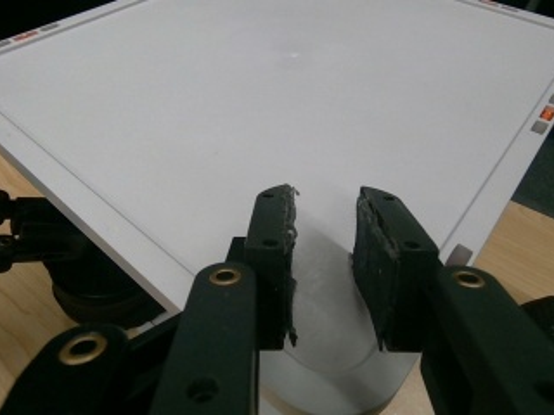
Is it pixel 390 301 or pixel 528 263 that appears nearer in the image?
pixel 390 301

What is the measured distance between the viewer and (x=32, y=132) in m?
0.17

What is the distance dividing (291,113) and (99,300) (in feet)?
0.55

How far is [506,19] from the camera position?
22.2 centimetres

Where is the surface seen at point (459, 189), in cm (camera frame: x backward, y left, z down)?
(-12.7, -6.3, -0.6)

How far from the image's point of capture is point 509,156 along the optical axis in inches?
5.41

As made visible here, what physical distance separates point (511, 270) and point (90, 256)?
1.022ft

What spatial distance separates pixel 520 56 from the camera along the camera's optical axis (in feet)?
0.63

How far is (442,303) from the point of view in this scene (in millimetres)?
64

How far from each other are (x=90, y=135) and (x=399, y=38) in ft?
0.56

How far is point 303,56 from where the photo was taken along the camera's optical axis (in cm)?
20.1

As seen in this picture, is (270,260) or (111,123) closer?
(270,260)

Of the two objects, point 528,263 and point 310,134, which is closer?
point 310,134

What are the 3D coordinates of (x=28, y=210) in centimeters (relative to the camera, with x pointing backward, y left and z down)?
(-19.2, 12.4, 0.1)

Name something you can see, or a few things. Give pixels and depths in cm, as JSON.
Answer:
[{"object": "top plate", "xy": [274, 85], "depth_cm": 18.4}]

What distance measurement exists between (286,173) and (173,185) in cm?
4.2

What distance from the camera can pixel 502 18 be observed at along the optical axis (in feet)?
0.73

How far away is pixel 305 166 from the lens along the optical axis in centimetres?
14.5
